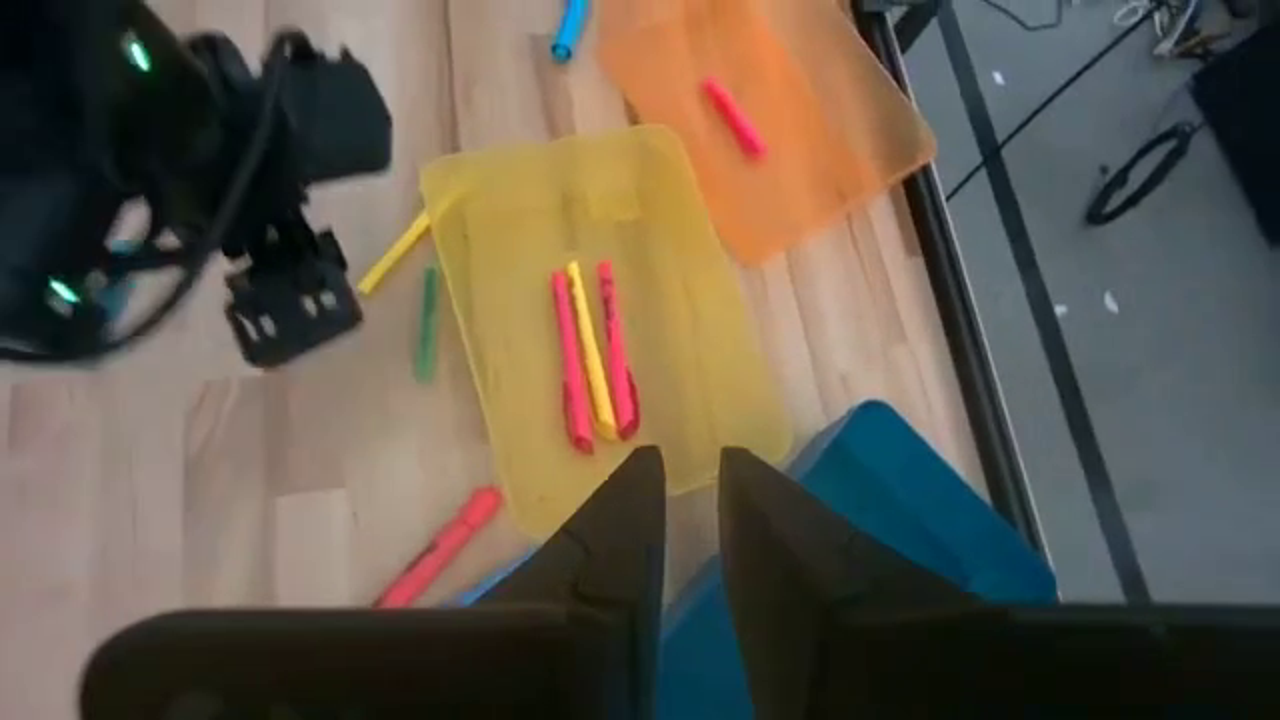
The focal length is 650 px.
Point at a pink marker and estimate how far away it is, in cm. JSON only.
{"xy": [735, 119], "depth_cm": 55.7}
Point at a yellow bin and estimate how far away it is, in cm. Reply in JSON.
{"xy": [589, 201], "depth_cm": 51.1}
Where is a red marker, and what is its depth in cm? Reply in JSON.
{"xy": [483, 507], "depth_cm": 42.1}
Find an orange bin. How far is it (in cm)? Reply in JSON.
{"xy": [781, 49], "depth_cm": 60.3}
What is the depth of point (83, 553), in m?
0.38
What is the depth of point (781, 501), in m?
0.08
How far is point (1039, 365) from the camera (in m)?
1.64
